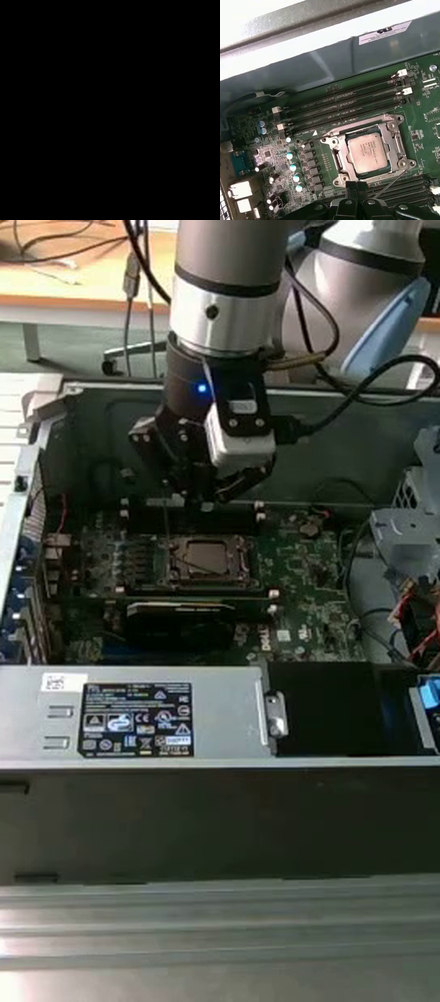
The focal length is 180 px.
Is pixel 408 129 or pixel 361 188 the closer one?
pixel 361 188

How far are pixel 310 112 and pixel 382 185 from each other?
0.406 feet

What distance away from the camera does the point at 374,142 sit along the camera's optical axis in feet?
0.673

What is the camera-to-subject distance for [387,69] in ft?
0.678

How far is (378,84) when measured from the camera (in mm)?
208

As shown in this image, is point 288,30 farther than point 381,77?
No

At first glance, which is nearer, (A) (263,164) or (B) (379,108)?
(B) (379,108)

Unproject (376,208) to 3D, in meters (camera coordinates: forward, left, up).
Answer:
(0.099, -0.026, -0.055)

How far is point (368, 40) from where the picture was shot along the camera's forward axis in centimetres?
11.0

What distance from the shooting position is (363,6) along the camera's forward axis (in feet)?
0.220

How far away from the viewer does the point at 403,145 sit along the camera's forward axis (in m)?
0.205

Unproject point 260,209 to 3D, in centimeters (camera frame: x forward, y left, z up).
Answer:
(22.5, 8.4, -12.2)

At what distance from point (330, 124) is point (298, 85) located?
0.192 feet

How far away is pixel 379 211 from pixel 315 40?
0.092 meters

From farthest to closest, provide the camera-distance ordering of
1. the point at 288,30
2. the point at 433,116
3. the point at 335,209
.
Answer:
the point at 433,116
the point at 335,209
the point at 288,30

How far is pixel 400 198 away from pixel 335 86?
0.510 ft

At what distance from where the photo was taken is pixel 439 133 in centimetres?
20.3

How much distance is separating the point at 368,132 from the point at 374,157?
0.029m

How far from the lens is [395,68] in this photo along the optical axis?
206 millimetres

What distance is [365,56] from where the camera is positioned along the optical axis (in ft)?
0.485

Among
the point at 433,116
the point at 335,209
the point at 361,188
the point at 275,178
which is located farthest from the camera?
the point at 275,178

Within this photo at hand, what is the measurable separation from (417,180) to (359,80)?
13.6cm

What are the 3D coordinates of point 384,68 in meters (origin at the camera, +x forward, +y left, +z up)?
(0.207, -0.063, 0.049)
